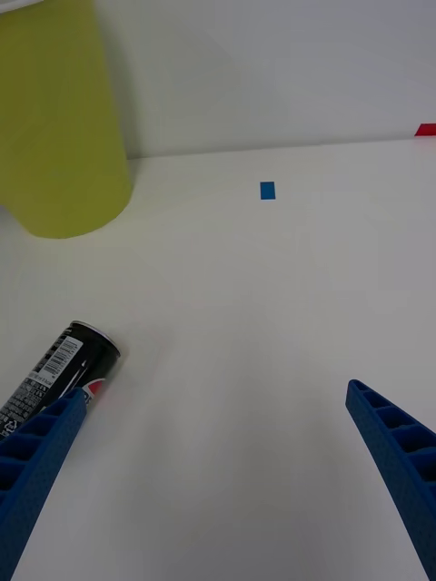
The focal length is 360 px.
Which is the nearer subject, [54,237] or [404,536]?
[404,536]

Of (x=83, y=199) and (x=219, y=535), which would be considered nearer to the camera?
(x=219, y=535)

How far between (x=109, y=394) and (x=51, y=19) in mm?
306

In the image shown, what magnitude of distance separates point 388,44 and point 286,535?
52.2 centimetres

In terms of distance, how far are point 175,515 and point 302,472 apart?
96 mm

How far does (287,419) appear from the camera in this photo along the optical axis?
11.25 inches

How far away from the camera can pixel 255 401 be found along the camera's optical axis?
0.30 metres

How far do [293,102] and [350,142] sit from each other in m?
0.11

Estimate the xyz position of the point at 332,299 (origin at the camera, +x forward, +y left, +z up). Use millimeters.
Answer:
(355, -118, -6)

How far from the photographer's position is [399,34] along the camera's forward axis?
16.35 inches

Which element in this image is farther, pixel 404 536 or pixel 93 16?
pixel 93 16

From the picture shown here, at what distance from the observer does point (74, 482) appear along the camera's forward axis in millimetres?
268

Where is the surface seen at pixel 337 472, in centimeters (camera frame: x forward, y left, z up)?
(26.0, -9.0, -13.2)

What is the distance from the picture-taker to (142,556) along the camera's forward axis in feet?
0.78

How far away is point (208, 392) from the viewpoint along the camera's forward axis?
0.30 metres

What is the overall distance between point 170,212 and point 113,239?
7.9 cm

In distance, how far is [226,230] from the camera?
42.7cm

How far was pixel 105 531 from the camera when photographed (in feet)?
0.81

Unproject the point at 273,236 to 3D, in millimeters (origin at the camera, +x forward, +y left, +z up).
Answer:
(414, -69, 66)

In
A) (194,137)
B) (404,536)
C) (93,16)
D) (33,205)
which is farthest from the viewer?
(194,137)

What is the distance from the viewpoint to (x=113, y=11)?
15.45 inches

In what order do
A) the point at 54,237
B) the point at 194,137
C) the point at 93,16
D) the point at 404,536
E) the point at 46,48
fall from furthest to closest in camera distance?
the point at 194,137, the point at 54,237, the point at 93,16, the point at 46,48, the point at 404,536

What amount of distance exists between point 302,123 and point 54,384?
458 mm
